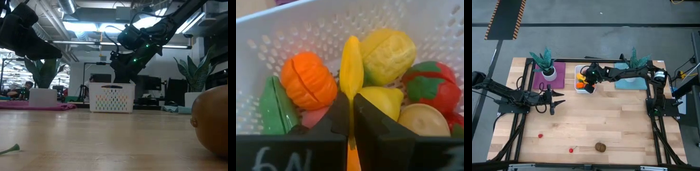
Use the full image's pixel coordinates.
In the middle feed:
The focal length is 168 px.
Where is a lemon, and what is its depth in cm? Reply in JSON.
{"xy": [386, 54], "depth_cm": 14.0}
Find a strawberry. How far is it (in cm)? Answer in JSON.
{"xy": [430, 90], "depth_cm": 13.5}
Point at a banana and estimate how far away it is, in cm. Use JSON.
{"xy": [351, 67], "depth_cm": 11.0}
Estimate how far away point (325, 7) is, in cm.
12.0
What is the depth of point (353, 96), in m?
0.102
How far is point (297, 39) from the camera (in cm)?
13.8
